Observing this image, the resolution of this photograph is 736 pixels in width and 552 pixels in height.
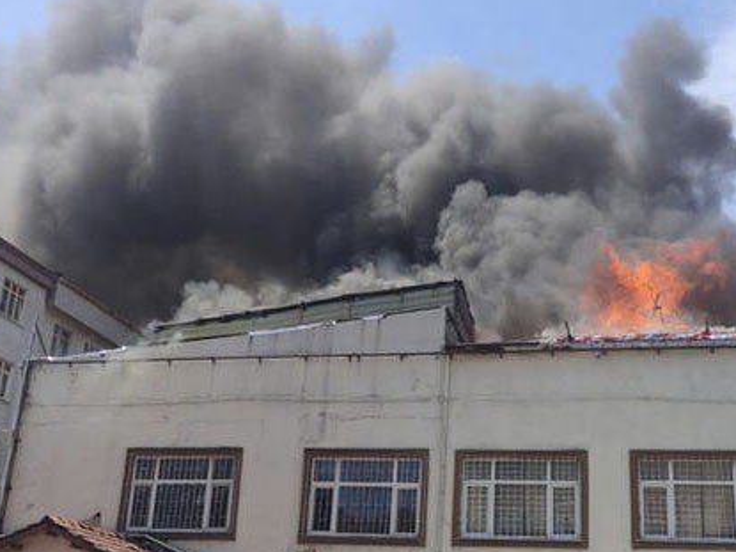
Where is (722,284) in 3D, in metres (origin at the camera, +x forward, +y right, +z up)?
(37.64, 13.03, -0.33)

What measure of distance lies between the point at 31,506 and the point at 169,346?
3.83 meters

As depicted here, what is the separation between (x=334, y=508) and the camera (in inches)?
702

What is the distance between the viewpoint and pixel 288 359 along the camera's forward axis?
18.9 m

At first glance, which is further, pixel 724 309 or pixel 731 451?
pixel 724 309

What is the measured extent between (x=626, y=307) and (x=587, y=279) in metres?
2.16

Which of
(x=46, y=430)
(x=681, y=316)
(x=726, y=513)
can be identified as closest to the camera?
(x=726, y=513)

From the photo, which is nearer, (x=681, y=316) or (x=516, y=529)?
(x=516, y=529)

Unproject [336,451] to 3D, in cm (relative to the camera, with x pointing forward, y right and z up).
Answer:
(1822, -56, -310)

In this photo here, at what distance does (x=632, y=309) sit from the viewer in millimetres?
32614

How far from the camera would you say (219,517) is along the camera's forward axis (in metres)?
18.2

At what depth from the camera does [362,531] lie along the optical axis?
17.6 metres

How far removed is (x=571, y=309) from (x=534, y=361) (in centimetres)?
1596

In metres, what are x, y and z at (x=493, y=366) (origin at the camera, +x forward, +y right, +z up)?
(18.06, 2.21, -1.59)

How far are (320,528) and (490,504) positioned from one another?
9.71ft

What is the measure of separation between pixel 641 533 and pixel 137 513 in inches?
348

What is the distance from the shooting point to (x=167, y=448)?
61.9ft

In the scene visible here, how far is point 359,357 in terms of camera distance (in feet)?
61.2

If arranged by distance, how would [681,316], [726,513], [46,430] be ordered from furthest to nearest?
[681,316] → [46,430] → [726,513]

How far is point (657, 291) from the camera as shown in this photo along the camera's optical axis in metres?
33.9

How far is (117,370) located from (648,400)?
32.1ft

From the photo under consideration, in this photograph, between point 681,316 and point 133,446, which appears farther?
point 681,316

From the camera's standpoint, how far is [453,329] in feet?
63.8
